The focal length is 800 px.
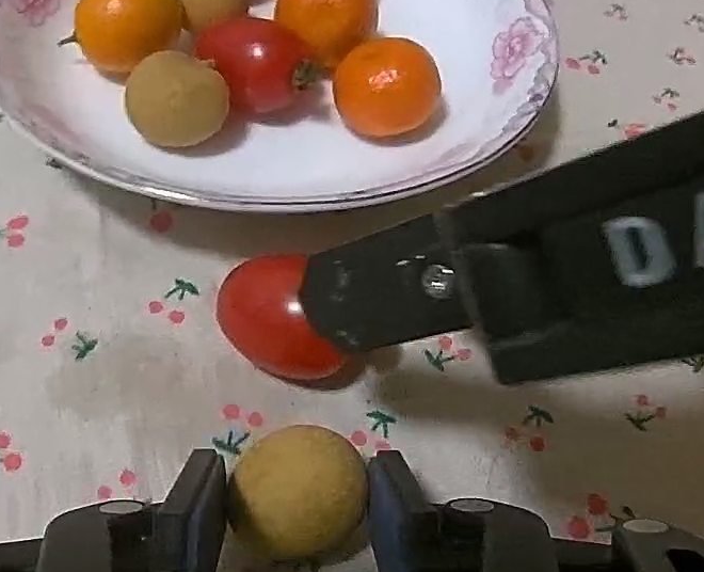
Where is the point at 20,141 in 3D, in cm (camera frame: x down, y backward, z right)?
(-4.7, -23.9, -10.6)

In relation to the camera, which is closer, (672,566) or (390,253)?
(672,566)

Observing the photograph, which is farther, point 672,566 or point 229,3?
point 229,3

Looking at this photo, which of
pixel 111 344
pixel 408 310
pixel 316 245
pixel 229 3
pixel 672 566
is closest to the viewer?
pixel 672 566

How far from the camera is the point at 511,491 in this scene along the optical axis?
19.5cm

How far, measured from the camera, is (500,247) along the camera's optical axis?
0.08m

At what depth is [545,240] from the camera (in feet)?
0.24

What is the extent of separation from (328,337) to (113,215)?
0.356ft

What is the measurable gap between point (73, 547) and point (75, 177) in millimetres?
164

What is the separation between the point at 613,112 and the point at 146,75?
16.9 centimetres

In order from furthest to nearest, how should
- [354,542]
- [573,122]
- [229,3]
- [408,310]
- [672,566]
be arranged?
[573,122]
[229,3]
[354,542]
[408,310]
[672,566]

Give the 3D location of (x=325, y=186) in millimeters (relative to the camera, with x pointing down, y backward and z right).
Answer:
(-29, -235, -8)

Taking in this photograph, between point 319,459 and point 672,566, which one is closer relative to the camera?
point 672,566

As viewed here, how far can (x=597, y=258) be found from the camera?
68mm

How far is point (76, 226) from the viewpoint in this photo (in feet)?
0.73

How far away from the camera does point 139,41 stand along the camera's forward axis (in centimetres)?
23.8

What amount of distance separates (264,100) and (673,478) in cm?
16.2

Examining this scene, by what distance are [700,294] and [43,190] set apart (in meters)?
0.21

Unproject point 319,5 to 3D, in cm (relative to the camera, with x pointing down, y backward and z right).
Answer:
(-8.8, -24.1, -1.0)

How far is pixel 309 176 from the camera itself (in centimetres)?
23.7

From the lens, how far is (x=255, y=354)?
0.19 meters

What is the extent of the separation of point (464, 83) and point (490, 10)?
34mm

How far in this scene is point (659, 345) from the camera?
0.217 feet
